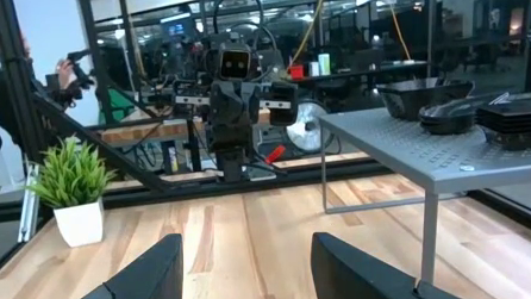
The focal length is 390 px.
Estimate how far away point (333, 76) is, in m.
4.252
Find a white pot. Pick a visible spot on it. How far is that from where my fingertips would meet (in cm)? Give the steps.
Where the fingertips would meet: pixel (256, 254), depth ≈ 10.9 cm
White pot: pixel (80, 219), depth ≈ 59.4 cm
Forward = object depth − fingertip depth = 59.4 − 10.9 = 48.5 cm
Right of the fingertips ≈ -22.4 cm
Down from the fingertips ≈ 3.0 cm
Total distance = √(forward² + right² + down²) = √(48.5² + (-22.4)² + 3.0²) = 53.5 cm
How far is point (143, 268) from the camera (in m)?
0.081
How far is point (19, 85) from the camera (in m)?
0.683
